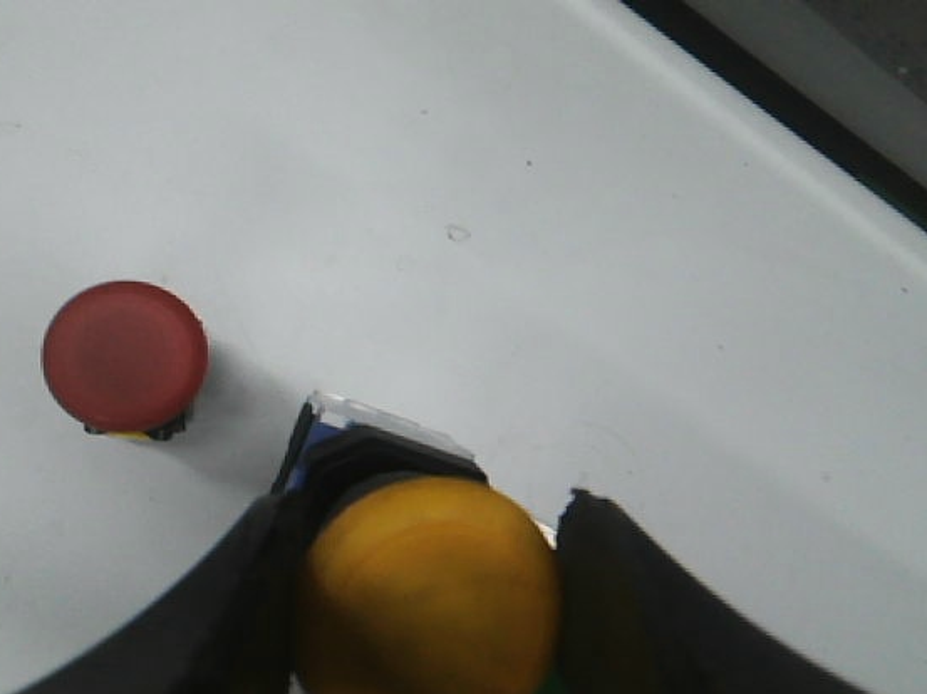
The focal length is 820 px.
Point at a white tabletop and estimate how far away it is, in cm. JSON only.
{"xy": [599, 252], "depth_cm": 32.0}
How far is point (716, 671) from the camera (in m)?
0.077
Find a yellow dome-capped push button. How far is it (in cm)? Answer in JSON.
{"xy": [428, 634], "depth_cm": 11.2}
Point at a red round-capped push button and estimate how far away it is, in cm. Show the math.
Location: (123, 356)
Edges: (117, 434), (132, 282)
Apparent size = √((132 − 117)² + (434 − 282)²) = 153 px
Actual size ≈ 3.8 cm
Depth = focal length × actual size / apparent size = 820 × 3.8 / 153 = 20.4 cm
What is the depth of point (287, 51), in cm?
29.6
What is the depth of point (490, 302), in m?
0.308
